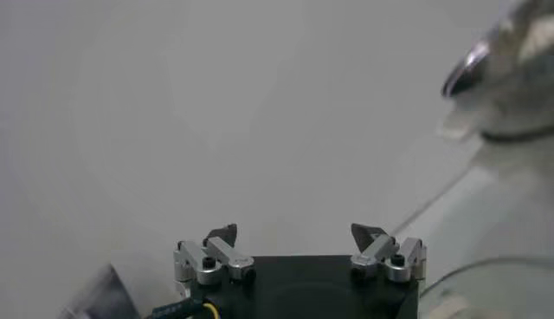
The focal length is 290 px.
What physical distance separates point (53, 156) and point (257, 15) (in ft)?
2.26

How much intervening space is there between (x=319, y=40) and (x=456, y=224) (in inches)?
18.75

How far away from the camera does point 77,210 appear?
2.661ft

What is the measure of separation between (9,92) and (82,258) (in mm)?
509

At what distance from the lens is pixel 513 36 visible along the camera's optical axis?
0.39 m

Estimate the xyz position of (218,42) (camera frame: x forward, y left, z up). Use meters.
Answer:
(0.679, 0.147, 0.287)

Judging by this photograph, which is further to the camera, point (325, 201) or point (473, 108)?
point (325, 201)

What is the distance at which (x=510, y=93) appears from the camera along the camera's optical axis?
0.25m

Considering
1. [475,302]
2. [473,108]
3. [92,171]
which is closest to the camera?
[473,108]

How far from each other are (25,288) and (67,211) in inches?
11.86

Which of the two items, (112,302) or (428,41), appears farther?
(112,302)

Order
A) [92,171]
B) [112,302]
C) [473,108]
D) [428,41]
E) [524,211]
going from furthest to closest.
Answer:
[92,171] > [112,302] > [428,41] > [524,211] > [473,108]

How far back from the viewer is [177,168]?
749 mm

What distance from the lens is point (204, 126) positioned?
722 millimetres

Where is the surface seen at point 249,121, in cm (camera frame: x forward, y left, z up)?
(70.3, 7.4, 9.9)

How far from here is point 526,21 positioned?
38.0 centimetres

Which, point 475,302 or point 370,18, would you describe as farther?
point 370,18

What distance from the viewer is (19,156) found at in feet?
2.66

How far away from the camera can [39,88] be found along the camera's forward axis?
2.531ft

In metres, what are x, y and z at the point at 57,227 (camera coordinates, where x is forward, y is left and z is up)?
(0.828, 0.654, -0.192)

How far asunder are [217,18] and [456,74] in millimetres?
528

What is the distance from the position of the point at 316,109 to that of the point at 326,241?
325 mm

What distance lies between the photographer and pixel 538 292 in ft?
1.04
